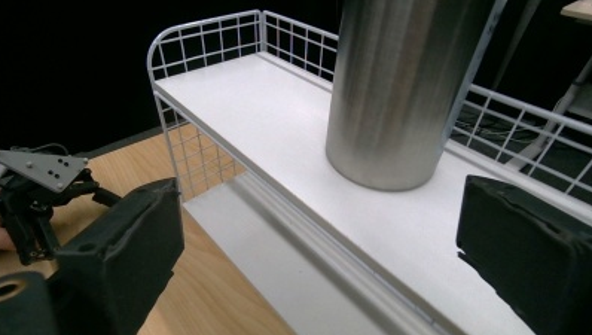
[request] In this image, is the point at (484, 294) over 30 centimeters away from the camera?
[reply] No
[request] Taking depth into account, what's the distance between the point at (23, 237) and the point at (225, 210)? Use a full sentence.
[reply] The point at (23, 237) and the point at (225, 210) are 22.9 centimeters apart.
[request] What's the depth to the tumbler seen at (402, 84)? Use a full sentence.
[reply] The distance between the lens and the tumbler seen at (402, 84) is 18.4 centimeters.
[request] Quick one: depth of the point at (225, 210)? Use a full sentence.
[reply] From the look of it, the point at (225, 210) is 46.0 centimeters from the camera.
